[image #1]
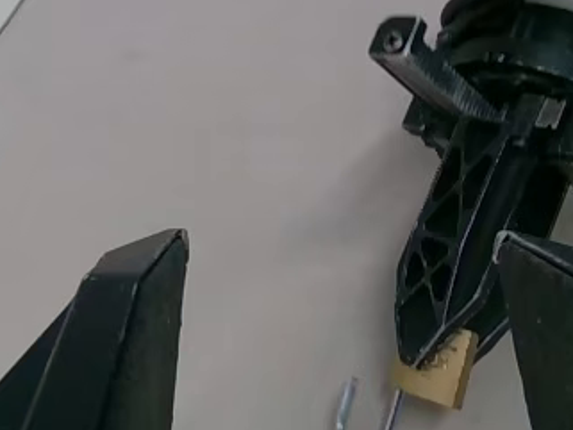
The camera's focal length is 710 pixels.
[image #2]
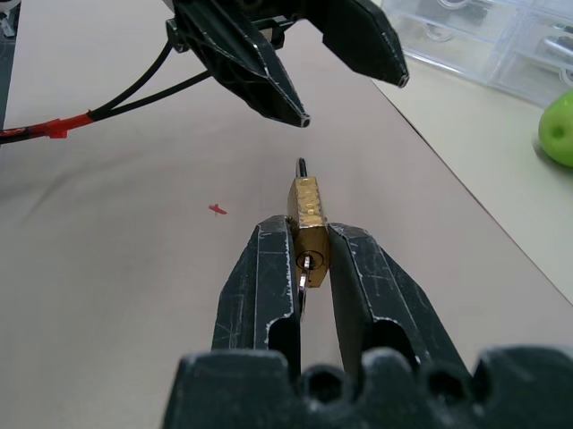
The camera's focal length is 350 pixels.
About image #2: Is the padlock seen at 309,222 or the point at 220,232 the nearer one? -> the padlock seen at 309,222
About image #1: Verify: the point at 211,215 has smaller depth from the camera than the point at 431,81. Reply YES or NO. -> NO
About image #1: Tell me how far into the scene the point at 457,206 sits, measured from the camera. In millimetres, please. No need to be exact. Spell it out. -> one hundred eighty-eight millimetres
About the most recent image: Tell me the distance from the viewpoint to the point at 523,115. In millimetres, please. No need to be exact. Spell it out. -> three hundred sixty-seven millimetres
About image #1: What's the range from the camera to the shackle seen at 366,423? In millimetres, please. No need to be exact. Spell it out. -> one hundred eighty-seven millimetres
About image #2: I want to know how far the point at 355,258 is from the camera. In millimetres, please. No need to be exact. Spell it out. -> seventy-three millimetres
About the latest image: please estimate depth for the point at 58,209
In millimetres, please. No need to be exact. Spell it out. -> two hundred fifty-four millimetres
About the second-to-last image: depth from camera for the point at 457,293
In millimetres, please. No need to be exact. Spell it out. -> one hundred eighty millimetres
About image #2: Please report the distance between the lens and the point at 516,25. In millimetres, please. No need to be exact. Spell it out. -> three hundred fifty millimetres
